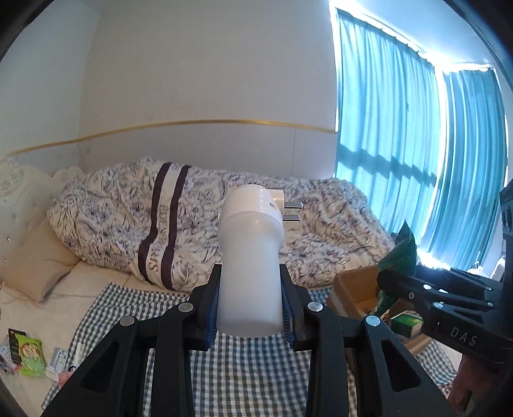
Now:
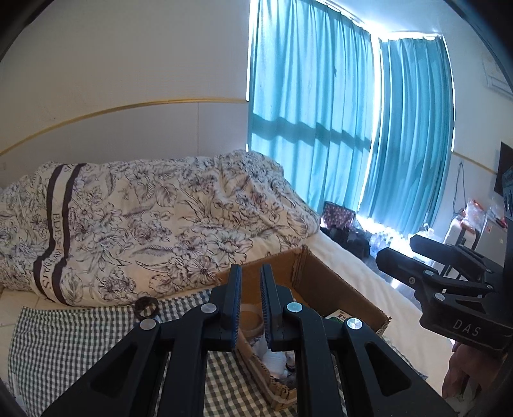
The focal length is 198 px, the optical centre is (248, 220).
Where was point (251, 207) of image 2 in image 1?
[349, 228]
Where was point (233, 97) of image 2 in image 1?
[324, 127]
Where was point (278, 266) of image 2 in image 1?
[373, 275]
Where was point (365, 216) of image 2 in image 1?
[425, 250]
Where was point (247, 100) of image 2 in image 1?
[336, 131]
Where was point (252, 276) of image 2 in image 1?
[356, 280]
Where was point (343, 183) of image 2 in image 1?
[410, 216]
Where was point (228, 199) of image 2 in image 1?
[330, 220]
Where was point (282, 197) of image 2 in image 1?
[370, 223]
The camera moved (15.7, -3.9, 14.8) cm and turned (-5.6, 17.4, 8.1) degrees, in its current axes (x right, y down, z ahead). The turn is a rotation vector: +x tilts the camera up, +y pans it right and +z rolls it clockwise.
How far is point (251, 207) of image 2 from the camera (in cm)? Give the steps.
In image 1: (349, 228)
Lens distortion: too large to triangulate
Depth ≈ 66.0 cm
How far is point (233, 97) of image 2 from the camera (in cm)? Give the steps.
In image 1: (324, 127)
Lens distortion: too large to triangulate
Depth ≈ 109.7 cm
